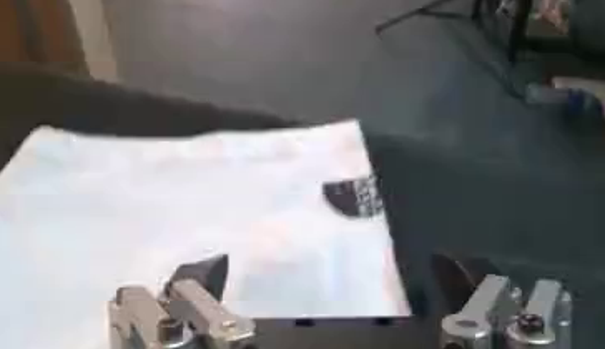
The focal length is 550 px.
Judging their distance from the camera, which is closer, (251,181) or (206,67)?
(251,181)

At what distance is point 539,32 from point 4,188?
7.136 feet

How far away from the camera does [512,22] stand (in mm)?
2026

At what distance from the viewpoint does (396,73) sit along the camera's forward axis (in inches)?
74.33

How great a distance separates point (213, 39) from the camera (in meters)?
2.05

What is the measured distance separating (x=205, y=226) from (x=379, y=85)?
163.4 centimetres

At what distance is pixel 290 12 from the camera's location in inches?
88.33

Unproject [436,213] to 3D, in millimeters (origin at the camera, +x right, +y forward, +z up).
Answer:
(65, 267, -19)

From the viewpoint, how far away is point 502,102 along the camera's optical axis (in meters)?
1.76

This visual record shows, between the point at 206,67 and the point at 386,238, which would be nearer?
the point at 386,238

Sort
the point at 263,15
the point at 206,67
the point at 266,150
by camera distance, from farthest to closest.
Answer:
the point at 263,15 → the point at 206,67 → the point at 266,150

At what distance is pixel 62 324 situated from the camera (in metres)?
0.21

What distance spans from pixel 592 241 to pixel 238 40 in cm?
190.4

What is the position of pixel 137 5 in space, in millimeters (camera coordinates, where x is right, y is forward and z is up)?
(-688, 2249, 702)

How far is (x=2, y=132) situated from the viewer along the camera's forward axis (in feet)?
1.00

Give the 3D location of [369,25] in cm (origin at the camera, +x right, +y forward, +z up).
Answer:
(27.0, 216.8, 59.7)

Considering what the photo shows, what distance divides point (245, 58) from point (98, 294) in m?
1.77

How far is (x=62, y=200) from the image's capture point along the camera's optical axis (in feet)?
0.86

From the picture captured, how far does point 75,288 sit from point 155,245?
1.42 inches

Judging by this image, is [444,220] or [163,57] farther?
[163,57]

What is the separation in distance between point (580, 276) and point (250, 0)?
2251 millimetres

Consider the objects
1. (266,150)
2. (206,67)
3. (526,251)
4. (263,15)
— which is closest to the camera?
(526,251)

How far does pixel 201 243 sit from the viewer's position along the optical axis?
24.5cm
